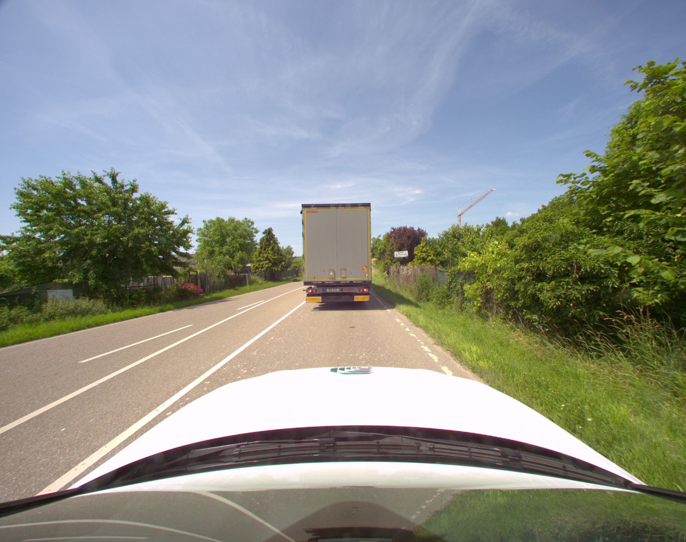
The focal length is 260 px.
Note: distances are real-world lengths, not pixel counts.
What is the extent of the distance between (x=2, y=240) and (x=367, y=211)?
1535cm

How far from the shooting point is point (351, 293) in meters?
9.91

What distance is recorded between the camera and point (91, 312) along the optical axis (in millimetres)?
10139

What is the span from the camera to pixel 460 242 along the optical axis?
16391 millimetres

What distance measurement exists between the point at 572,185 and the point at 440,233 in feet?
109

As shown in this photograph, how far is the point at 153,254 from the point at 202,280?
25.4 ft

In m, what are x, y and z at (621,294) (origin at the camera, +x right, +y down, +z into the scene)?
(4.00, 0.36, 3.76)

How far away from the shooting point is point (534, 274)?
465 centimetres

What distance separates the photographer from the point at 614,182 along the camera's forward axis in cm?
396

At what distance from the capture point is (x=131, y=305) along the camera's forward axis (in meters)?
12.4

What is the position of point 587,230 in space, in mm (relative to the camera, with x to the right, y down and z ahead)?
(4087, -663, 4377)

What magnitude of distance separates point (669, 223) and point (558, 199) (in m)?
1.88

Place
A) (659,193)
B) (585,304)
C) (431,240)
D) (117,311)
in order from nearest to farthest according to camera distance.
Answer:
1. (659,193)
2. (585,304)
3. (117,311)
4. (431,240)

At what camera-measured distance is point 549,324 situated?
4.57m

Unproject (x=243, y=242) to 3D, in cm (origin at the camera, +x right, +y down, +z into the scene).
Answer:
(-1899, -498, 4693)

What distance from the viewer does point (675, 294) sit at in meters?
3.47

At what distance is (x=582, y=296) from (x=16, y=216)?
777 inches

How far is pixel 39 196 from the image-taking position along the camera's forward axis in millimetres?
11115

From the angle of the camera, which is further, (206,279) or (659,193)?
(206,279)

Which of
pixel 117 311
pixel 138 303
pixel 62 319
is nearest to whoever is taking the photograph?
pixel 62 319

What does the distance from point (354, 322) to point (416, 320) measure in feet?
5.75

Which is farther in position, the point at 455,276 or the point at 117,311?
the point at 117,311

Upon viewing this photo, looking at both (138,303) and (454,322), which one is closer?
(454,322)
